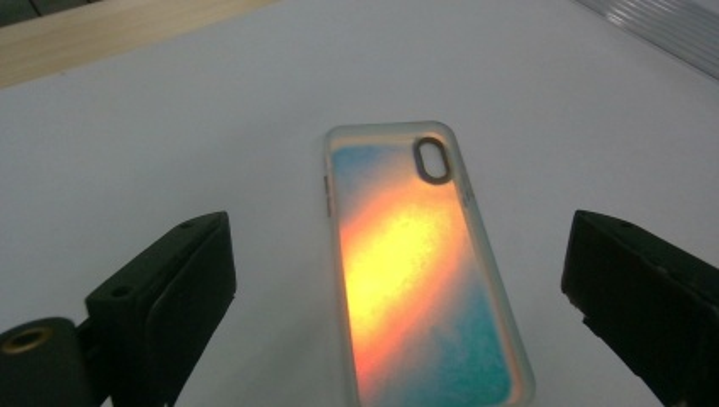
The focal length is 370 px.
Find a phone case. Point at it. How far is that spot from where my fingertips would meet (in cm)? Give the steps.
Where the fingertips would meet: pixel (391, 228), depth ≈ 11.4 cm
Phone case: pixel (434, 351), depth ≈ 15.6 cm
Ahead = object depth − fingertip depth = 15.6 − 11.4 = 4.2 cm
Right of the fingertips ≈ 2.2 cm
Down from the fingertips ≈ 5.6 cm
Straight-line distance = √(ahead² + right² + down²) = √(4.2² + 2.2² + 5.6²) = 7.3 cm
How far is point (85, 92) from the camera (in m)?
0.209
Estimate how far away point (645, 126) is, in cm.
24.1
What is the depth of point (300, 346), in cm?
15.3
